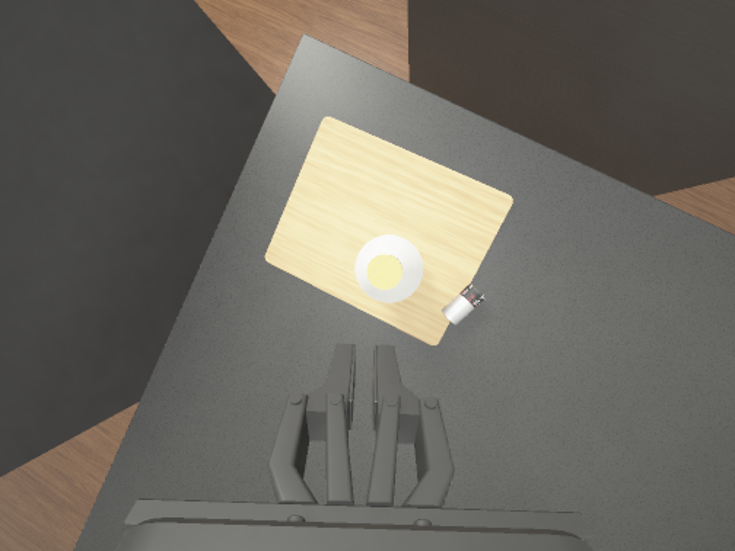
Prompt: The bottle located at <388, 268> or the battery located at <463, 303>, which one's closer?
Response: the bottle

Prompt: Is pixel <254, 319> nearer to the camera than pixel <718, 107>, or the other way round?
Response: pixel <254, 319>

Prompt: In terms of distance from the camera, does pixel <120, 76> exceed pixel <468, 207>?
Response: yep

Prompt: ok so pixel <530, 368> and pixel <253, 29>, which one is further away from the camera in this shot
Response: pixel <253, 29>

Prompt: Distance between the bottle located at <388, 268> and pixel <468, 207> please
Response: 18.8 cm

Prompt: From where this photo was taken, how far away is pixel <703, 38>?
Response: 43.9 cm

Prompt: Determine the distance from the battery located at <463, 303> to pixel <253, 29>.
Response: 141.8 cm

